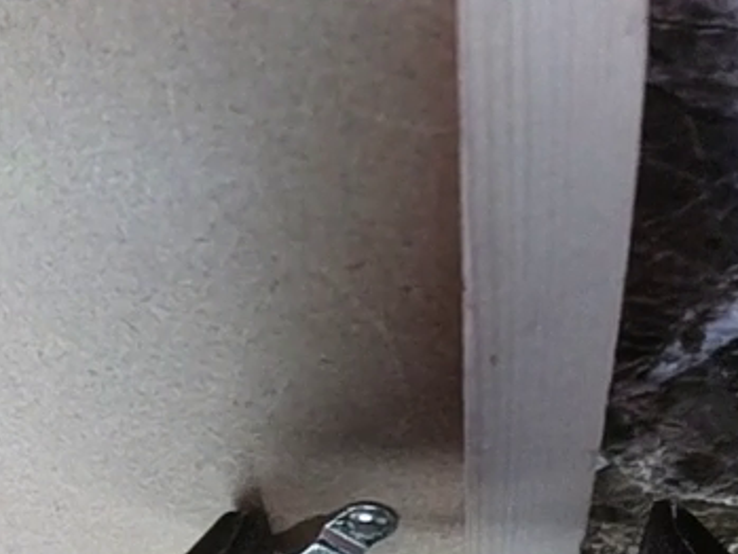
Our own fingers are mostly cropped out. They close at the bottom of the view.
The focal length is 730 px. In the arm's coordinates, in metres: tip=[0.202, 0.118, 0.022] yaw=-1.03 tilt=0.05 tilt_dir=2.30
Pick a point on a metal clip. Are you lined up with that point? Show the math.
Metal clip: pixel (358, 527)
Going straight down, the gripper lands at: (459, 523)
Offset right in the image ~ -0.016 m
Offset up in the image ~ -0.008 m
Image right, in the arm's axes = (cos(yaw), sin(yaw)) = (cos(-1.03), sin(-1.03)) = (0.515, -0.857)
Image up, in the arm's axes = (-sin(yaw), cos(yaw)) = (0.857, 0.515)
Move = offset right * image right + offset up * image up = -0.016 * (0.515, -0.857) + (-0.008) * (0.857, 0.515) = (-0.015, 0.010) m
New position = tip + move = (0.202, 0.118) + (-0.015, 0.010) = (0.187, 0.128) m
Distance to move = sqrt((-0.015)**2 + 0.010**2) = 0.018 m
Lined up (within 0.02 m)? 0.018 < 0.02, so yes
